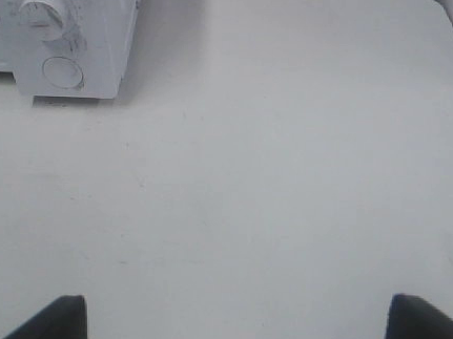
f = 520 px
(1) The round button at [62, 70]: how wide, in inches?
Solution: 1.4 in.
